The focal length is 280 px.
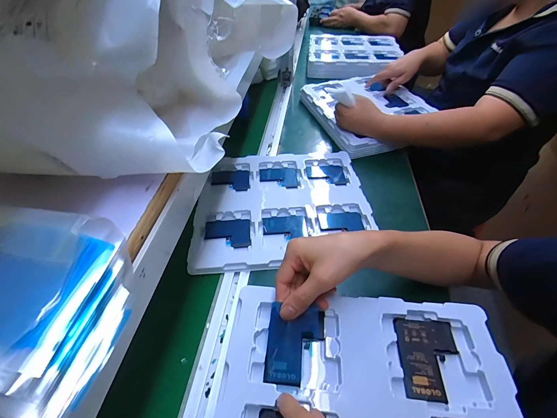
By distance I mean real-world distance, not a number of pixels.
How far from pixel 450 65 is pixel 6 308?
0.946 m

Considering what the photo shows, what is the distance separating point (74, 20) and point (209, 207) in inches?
14.80

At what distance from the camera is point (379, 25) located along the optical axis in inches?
43.88

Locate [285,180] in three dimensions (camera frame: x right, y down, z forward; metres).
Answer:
(0.014, -0.058, 0.578)

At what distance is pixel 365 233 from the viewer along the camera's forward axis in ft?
1.030

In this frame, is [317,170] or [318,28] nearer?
[317,170]

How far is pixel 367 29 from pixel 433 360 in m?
1.311

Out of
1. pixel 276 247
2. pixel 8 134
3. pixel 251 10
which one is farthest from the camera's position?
pixel 276 247

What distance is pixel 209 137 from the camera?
266 mm

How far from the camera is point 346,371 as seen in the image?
0.932 feet

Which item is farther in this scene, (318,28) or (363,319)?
(318,28)

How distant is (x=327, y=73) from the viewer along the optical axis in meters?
0.902

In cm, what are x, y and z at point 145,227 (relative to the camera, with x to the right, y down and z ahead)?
(-10.3, 1.4, 21.8)

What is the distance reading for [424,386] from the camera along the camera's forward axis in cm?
27.7

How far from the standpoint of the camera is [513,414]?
25.5 cm

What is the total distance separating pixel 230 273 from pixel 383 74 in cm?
65.4

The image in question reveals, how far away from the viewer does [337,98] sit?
0.608 m

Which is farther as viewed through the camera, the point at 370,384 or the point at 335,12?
the point at 335,12

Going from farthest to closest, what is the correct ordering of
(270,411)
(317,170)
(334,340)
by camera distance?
(317,170)
(334,340)
(270,411)

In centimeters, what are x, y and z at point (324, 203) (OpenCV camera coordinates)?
(8.5, -1.1, 52.6)

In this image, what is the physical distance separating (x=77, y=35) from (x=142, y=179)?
0.111 metres

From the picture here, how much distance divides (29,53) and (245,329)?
28.8 cm

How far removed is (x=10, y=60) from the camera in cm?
15.6
